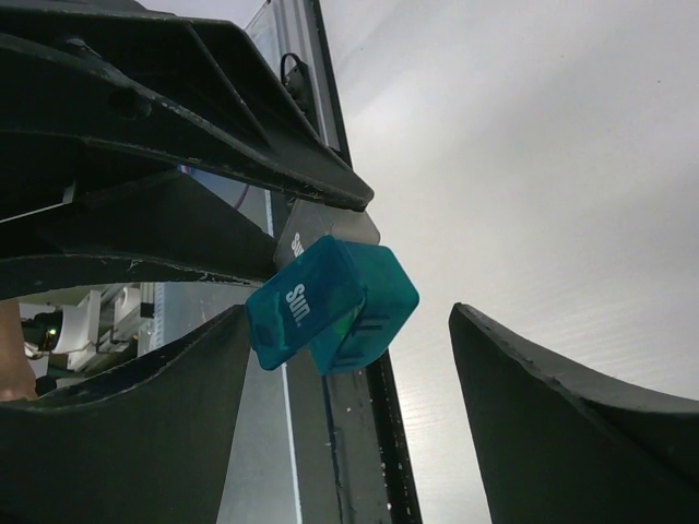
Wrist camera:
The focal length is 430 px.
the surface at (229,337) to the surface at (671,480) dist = 103 mm
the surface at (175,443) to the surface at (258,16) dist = 796 mm
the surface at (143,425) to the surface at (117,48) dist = 103 mm
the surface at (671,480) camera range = 51 mm
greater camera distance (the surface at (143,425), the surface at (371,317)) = the surface at (371,317)
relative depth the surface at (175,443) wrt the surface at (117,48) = -32 mm
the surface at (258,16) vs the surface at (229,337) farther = the surface at (258,16)
